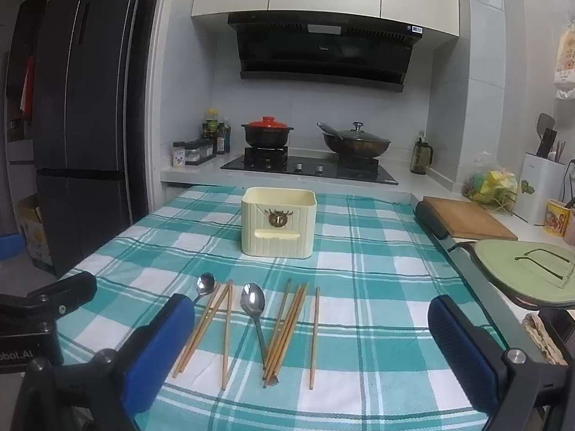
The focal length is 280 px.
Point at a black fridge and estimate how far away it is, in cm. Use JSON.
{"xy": [80, 160], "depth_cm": 100.9}
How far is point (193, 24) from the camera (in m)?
1.056
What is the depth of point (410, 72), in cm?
137.7
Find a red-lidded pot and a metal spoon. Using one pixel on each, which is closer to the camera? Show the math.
Red-lidded pot: at (267, 132), depth ~ 121.7 cm
Metal spoon: at (251, 295), depth ~ 44.2 cm
Comparison: 44.2 < 121.7
Closer: metal spoon
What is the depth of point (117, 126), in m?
0.946
